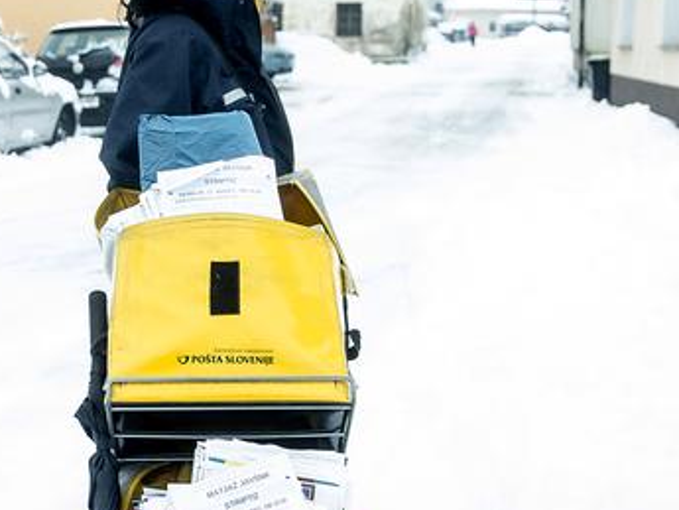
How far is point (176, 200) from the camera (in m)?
2.742
